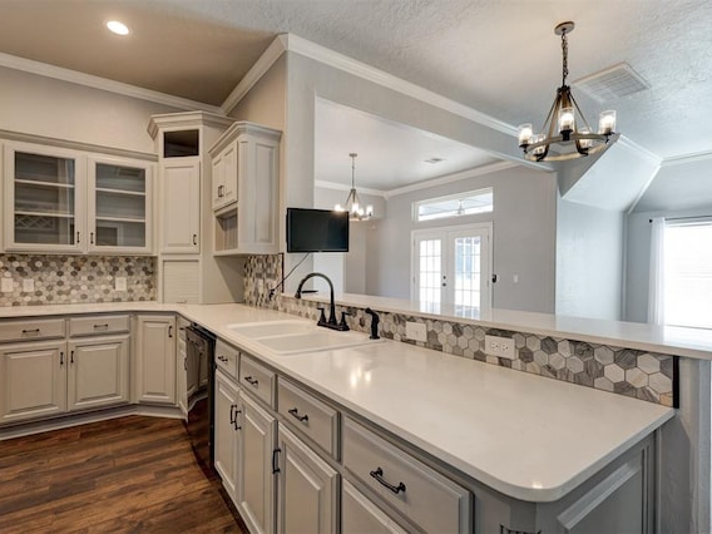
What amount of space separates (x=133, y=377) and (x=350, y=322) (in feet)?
7.06

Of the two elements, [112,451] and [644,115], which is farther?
[644,115]

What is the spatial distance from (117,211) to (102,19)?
4.87ft

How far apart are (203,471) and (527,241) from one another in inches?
201

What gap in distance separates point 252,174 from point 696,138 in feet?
18.2

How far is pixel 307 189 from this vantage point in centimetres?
293

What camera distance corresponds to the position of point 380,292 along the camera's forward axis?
324 inches

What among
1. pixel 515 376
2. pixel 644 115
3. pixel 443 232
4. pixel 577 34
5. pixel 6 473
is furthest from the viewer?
pixel 443 232

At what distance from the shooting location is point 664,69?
3.24m

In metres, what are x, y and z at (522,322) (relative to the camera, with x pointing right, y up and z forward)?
(0.62, -0.21, 1.42)

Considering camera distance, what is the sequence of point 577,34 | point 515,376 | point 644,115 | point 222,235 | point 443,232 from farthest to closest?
point 443,232, point 644,115, point 222,235, point 577,34, point 515,376

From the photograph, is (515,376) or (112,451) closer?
(515,376)

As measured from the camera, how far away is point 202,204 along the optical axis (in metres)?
3.37

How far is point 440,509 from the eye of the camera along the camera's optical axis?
809mm

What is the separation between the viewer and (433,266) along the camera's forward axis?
7160mm

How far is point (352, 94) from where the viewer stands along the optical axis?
10.2 feet

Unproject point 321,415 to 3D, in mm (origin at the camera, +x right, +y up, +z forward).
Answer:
(-110, -469, 1190)

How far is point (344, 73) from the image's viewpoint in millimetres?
3051

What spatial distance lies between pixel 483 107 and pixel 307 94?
2.04 meters

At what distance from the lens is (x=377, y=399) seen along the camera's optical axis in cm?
106

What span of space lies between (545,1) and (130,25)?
2797 mm

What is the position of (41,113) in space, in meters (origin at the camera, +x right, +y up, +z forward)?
(-2.68, 1.31, 3.16)

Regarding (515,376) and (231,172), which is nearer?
(515,376)
